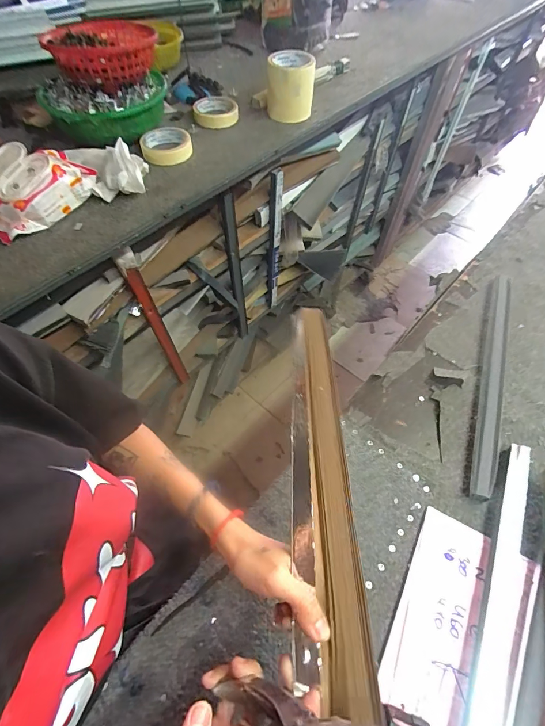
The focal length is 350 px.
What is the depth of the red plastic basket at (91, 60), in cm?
59.4
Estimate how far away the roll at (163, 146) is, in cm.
65.2
